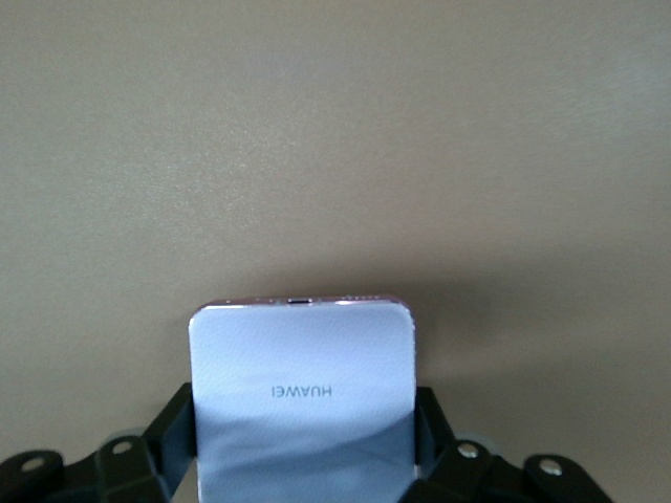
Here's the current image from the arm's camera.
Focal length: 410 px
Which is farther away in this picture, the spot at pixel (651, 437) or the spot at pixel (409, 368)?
The spot at pixel (651, 437).

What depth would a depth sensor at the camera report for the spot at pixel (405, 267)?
16.2 centimeters.

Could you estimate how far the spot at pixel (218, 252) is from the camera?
15.9 centimeters.

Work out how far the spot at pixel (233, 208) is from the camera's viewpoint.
15.9 centimeters.

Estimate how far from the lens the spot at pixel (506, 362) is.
16.4 centimeters.

